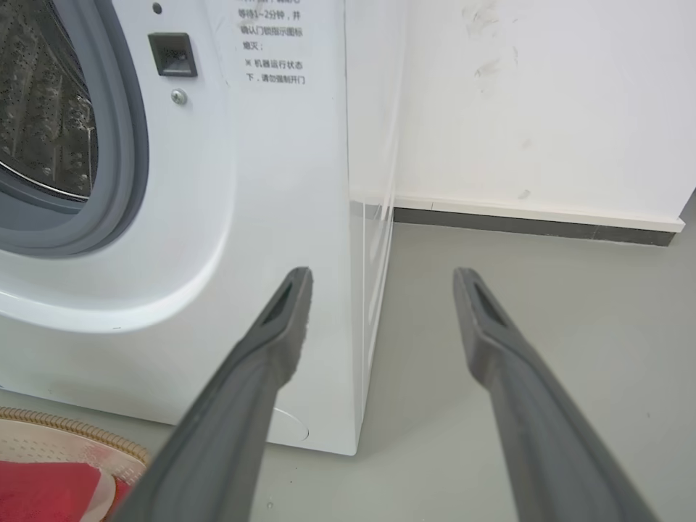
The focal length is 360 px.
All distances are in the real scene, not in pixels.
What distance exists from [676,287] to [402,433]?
685mm

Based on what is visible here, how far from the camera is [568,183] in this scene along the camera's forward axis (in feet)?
2.464

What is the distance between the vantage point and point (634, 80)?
599 mm

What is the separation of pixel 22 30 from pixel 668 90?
1080 millimetres

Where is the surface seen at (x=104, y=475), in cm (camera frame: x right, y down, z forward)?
(-26.8, 23.5, 40.0)

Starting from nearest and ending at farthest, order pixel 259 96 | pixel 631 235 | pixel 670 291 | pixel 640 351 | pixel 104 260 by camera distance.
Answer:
pixel 259 96 < pixel 104 260 < pixel 640 351 < pixel 670 291 < pixel 631 235

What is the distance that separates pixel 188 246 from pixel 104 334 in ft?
0.528

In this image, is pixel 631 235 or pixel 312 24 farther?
pixel 631 235

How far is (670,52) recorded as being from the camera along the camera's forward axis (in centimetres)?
55.7

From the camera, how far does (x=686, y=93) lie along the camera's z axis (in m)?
0.586

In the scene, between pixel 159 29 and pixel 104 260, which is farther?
pixel 104 260

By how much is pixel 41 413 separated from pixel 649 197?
1092 mm

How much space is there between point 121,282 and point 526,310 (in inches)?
25.87

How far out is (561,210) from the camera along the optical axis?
0.792 m

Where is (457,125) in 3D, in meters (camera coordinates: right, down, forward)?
(0.232, -0.289, 0.740)

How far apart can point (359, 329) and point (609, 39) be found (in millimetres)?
687

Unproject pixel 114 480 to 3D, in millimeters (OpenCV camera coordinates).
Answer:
(-255, 240, 399)

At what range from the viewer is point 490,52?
2.097 feet

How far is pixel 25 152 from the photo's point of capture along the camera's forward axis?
0.517 m

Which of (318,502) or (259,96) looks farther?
(318,502)

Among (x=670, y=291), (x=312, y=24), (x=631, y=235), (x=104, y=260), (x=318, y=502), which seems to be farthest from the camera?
(x=631, y=235)

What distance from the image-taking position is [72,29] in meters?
0.199

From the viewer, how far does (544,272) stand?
756mm
